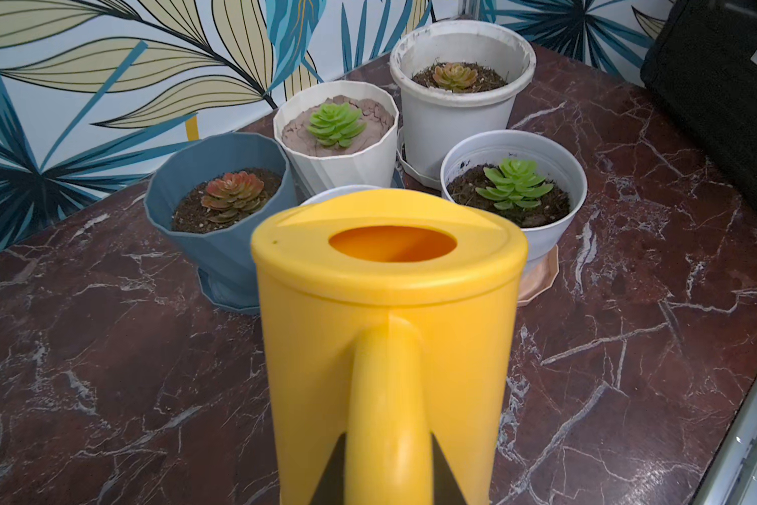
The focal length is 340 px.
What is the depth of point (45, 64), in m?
0.41
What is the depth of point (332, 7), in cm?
61.5
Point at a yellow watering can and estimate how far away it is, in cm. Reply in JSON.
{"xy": [390, 271], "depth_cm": 8.3}
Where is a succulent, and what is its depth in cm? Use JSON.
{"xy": [521, 187], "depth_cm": 31.6}
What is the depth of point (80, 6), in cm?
40.7
